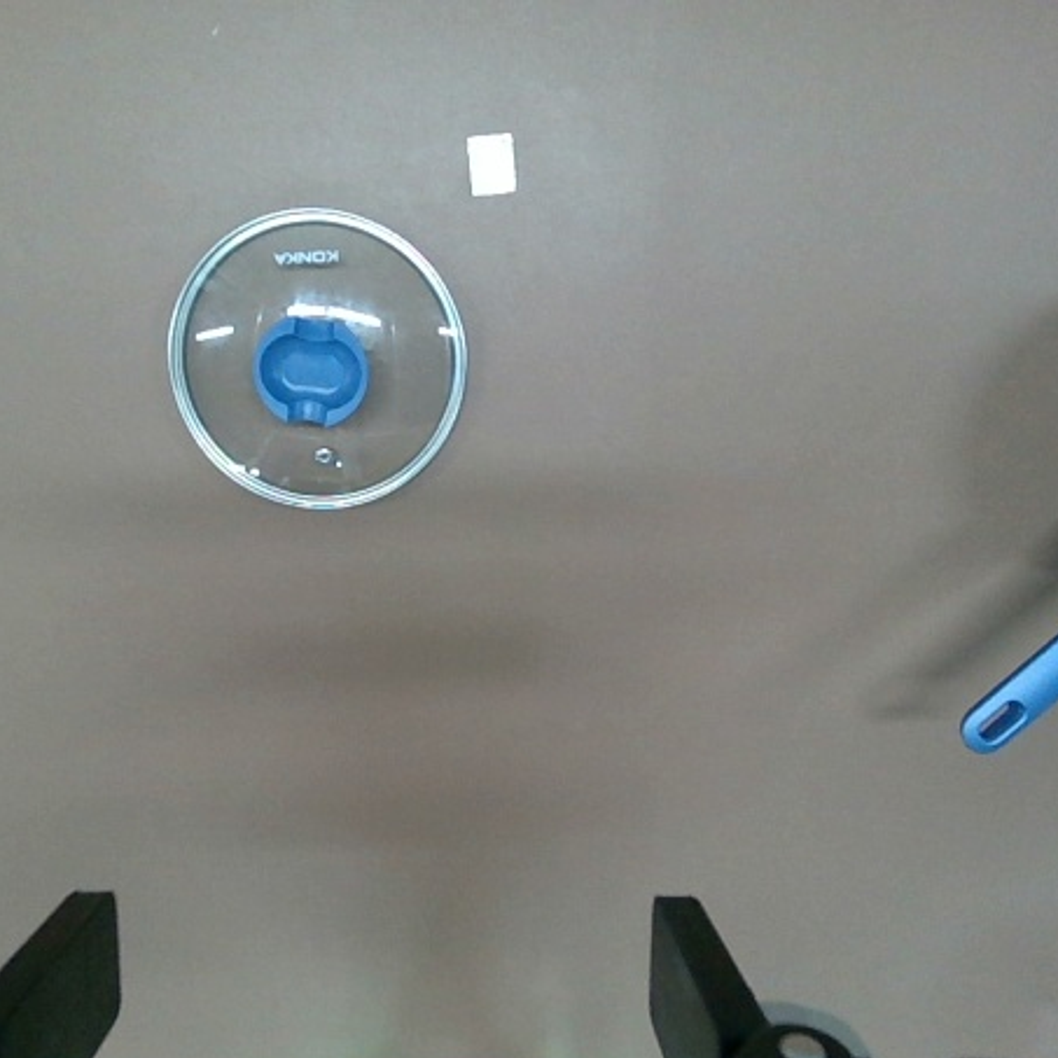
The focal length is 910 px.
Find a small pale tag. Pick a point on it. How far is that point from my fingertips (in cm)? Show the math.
Where the fingertips would meet: pixel (389, 912), depth: about 16.4 cm
Small pale tag: pixel (489, 166), depth: about 49.8 cm
Forward = object depth - fingertip depth = 49.8 - 16.4 = 33.4 cm
Right of the fingertips: about 3.4 cm
Down from the fingertips: about -28.5 cm
Total distance = sqrt(forward^2 + right^2 + down^2) = sqrt(33.4^2 + 3.4^2 + (-28.5)^2) = 44.0 cm
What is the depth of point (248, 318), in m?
0.520
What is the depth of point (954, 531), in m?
0.573
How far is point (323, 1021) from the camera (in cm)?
68.2
